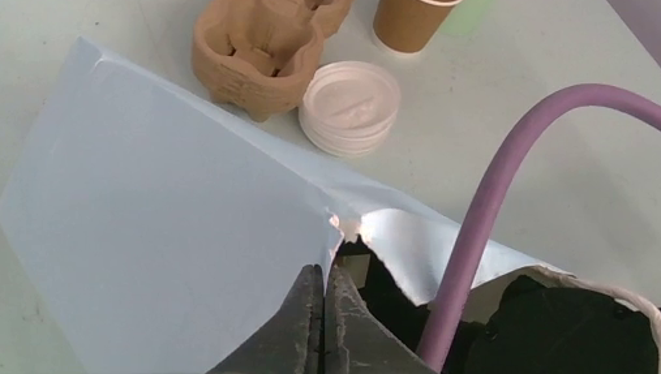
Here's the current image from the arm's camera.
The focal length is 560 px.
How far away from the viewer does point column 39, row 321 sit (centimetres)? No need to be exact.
39 cm
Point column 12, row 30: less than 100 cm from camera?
yep
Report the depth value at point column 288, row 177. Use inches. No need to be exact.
7 in
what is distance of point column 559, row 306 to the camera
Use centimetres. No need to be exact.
16 cm
